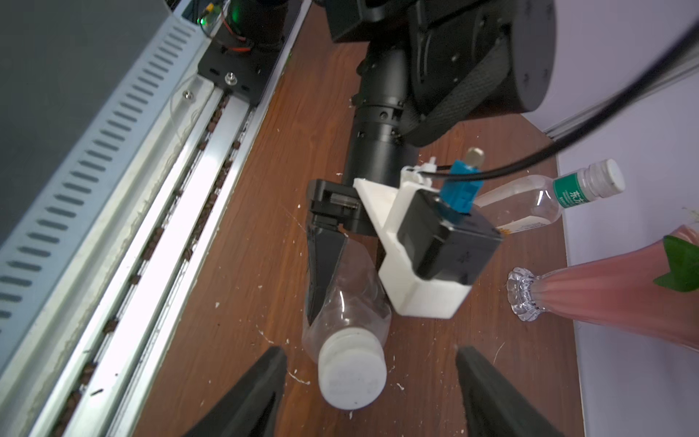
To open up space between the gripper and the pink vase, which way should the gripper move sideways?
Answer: left
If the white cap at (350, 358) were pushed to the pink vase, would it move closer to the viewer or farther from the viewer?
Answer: farther
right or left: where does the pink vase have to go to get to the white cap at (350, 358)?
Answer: left
